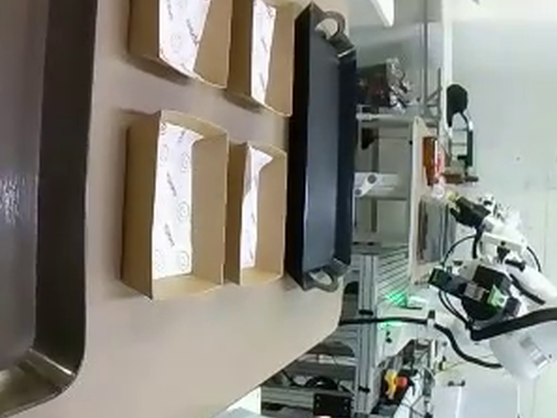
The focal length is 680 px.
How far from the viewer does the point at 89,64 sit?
410mm

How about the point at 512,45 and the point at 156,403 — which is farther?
the point at 512,45

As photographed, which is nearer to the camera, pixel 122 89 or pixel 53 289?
pixel 53 289

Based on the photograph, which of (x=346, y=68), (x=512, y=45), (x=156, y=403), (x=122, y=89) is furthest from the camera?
(x=512, y=45)

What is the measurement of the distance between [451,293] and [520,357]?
156 millimetres

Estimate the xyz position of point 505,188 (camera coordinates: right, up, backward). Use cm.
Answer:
(156.8, 15.2, -451.8)

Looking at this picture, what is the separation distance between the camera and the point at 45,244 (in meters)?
0.406

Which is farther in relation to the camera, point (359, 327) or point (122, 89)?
point (359, 327)

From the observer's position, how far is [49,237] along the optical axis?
0.407 metres

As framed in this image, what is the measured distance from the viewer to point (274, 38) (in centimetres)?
81.7

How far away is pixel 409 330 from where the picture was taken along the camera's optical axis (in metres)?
2.750

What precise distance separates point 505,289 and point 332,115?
39.7 centimetres

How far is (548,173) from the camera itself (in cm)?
441.8

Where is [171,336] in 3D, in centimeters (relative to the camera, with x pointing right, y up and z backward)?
(-9.4, -11.2, -58.7)

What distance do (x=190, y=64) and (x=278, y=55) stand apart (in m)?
0.250

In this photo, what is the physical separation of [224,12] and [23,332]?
372mm

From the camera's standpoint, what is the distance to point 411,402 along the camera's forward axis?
9.424 ft

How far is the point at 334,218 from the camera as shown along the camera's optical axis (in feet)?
3.620

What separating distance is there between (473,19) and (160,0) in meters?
4.132

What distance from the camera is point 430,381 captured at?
2881mm

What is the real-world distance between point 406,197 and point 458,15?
218.5cm

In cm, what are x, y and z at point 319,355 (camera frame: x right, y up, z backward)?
(16.9, -59.0, -269.9)

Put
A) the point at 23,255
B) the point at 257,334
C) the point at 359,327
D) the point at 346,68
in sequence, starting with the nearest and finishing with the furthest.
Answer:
1. the point at 23,255
2. the point at 257,334
3. the point at 346,68
4. the point at 359,327
